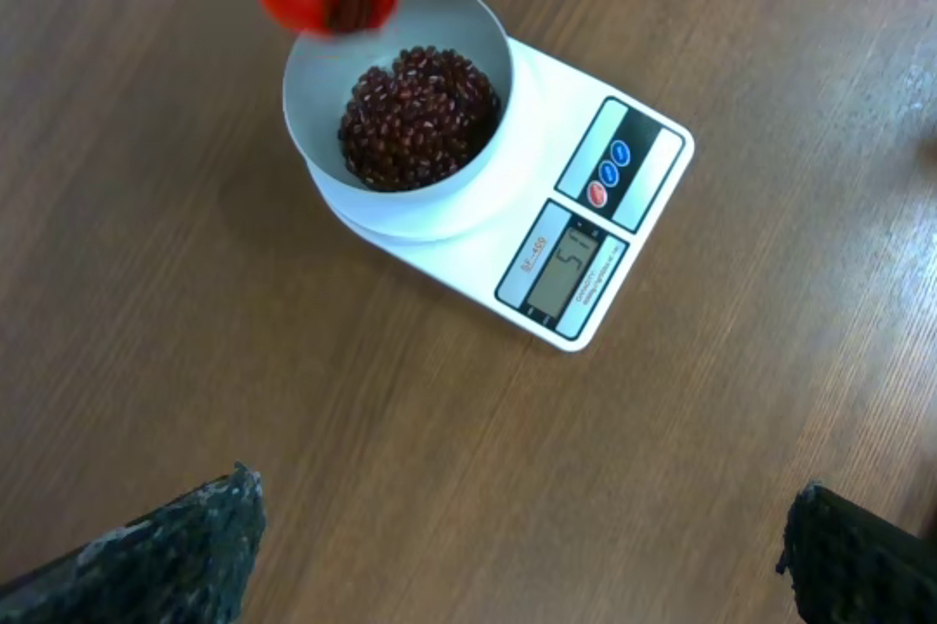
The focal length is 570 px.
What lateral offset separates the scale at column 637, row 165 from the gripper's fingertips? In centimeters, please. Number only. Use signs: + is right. 6.3
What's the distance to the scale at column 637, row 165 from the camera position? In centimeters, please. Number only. 33.9
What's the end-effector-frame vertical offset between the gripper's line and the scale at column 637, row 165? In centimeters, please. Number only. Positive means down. -0.3
